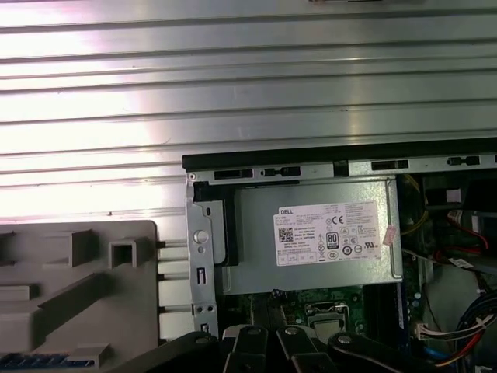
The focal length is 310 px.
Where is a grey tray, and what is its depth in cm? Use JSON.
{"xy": [78, 272], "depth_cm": 36.8}
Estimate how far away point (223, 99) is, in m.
0.386
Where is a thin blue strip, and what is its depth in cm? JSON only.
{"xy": [46, 361], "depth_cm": 35.2}
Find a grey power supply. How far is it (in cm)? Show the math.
Position in the image: (311, 234)
Endpoints: (239, 240), (385, 229)
Span in the image = √((385 − 239)² + (240 − 229)²) = 146 px
Actual span ≈ 10.8 cm
Depth = focal length × actual span / span in the image = 310 × 10.8 / 146 = 22.9 cm
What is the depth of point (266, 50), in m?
0.388
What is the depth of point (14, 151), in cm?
38.0
